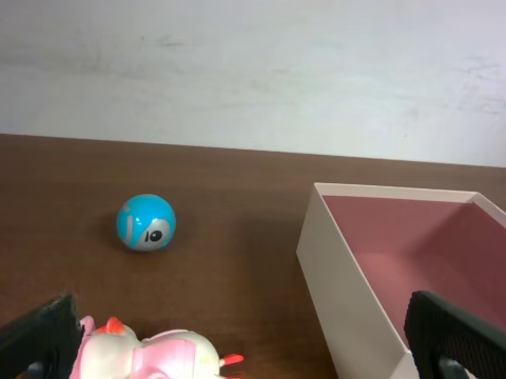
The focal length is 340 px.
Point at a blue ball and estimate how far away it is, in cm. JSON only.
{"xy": [146, 217], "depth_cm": 33.2}
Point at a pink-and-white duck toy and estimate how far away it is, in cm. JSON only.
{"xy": [174, 356], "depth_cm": 21.0}
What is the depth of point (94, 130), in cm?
58.1
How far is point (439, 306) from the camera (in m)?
0.081
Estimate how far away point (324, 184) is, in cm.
35.2
